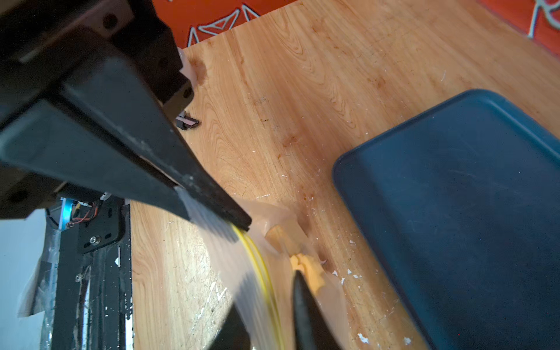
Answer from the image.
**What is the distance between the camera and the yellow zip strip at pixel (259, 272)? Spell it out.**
nine centimetres

